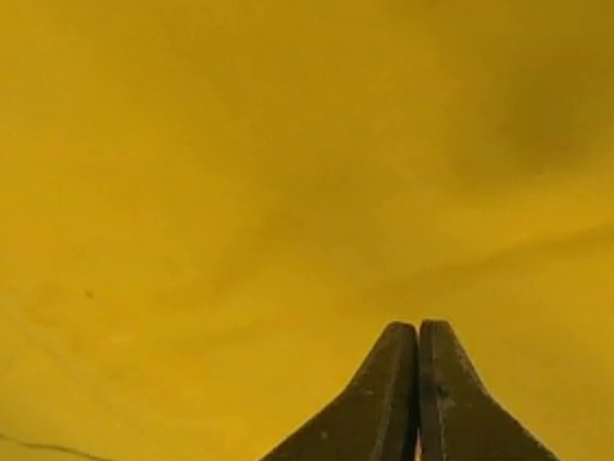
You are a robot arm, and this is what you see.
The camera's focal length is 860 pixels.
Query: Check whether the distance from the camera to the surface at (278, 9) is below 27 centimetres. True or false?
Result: true
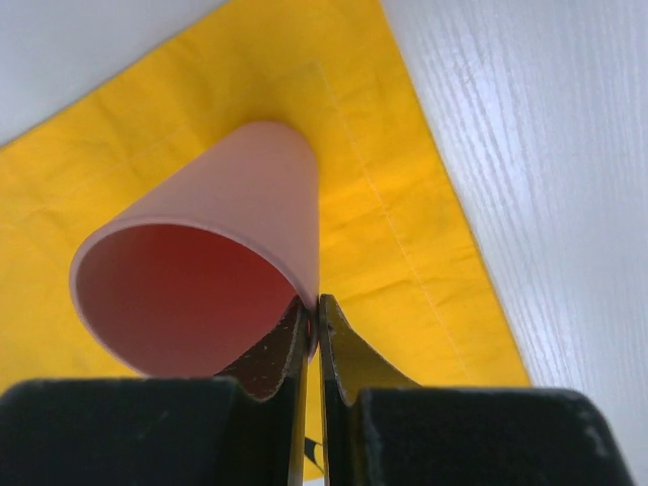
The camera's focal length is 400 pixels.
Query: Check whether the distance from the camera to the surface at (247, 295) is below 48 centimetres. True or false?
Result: true
